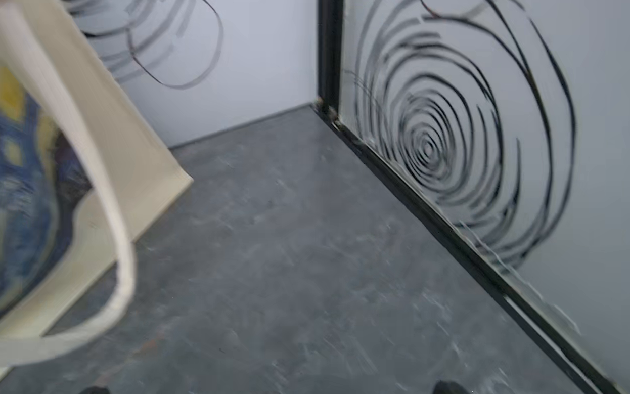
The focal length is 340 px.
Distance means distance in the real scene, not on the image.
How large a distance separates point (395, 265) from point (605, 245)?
151 millimetres

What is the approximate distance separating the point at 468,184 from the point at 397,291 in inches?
5.63

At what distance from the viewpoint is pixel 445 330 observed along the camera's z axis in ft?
0.955

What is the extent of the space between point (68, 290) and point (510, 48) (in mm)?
443

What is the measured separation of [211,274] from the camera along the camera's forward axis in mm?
330

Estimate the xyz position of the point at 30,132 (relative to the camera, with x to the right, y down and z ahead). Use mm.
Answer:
(-210, -44, 226)

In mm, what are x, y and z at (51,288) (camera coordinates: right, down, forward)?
(-250, 80, 289)

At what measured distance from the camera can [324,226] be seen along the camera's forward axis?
37.2 centimetres

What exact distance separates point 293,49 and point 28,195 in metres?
0.399

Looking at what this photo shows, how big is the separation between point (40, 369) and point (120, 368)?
72 mm

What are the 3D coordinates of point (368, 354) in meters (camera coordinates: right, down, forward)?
(0.041, 0.118, 0.276)

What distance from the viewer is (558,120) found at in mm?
283

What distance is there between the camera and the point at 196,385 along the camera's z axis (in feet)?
0.842

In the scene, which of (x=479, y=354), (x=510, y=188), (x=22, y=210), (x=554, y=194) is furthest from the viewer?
(x=510, y=188)

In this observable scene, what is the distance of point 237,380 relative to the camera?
0.260 metres

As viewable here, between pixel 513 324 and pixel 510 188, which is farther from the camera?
pixel 510 188

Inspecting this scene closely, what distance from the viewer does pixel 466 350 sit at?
27.9 centimetres

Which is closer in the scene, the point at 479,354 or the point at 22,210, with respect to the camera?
the point at 22,210

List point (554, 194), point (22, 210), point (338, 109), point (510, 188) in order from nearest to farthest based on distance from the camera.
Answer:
point (22, 210)
point (554, 194)
point (510, 188)
point (338, 109)

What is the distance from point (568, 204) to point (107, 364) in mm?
396

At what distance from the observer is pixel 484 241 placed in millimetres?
385

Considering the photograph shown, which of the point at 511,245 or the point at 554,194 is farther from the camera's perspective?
the point at 511,245

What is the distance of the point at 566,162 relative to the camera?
28.8cm
